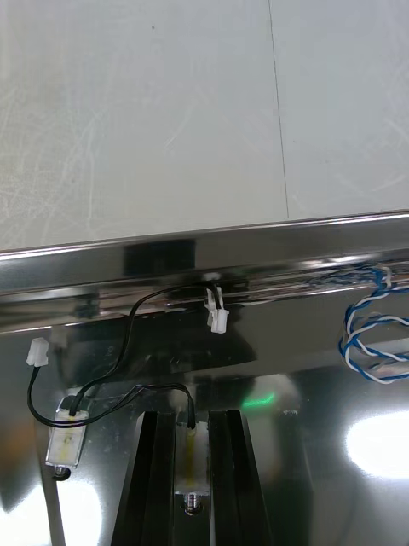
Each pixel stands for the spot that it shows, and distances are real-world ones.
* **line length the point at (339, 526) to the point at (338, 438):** 40 millimetres
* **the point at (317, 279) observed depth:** 132 millimetres
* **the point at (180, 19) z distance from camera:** 123 millimetres
